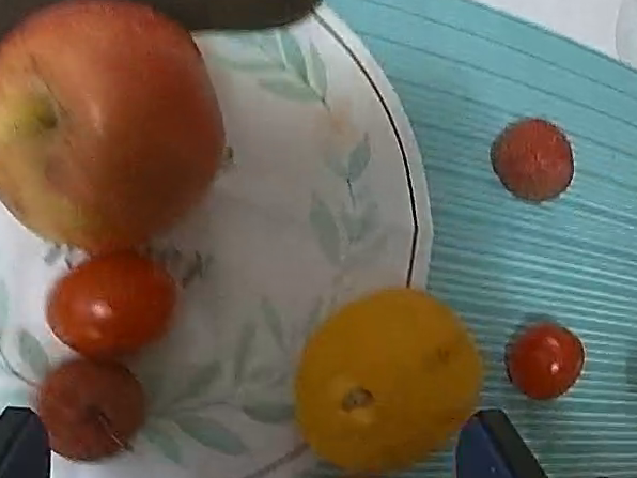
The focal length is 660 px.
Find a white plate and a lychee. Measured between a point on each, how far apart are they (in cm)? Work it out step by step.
White plate: pixel (336, 209), depth ≈ 22.6 cm
Lychee: pixel (90, 405), depth ≈ 16.6 cm
Difference across the image ≈ 9.1 cm
Depth difference = 22.6 - 16.6 = 6.0 cm
Total distance = sqrt(difference across the image^2 + depth difference^2) = sqrt(9.1^2 + 6.0^2) = 10.9 cm
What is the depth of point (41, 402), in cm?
17.1
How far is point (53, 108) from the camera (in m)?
0.150
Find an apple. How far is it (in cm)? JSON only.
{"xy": [95, 122], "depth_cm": 14.9}
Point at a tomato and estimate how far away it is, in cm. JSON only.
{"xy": [107, 302], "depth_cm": 17.3}
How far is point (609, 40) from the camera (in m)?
0.289
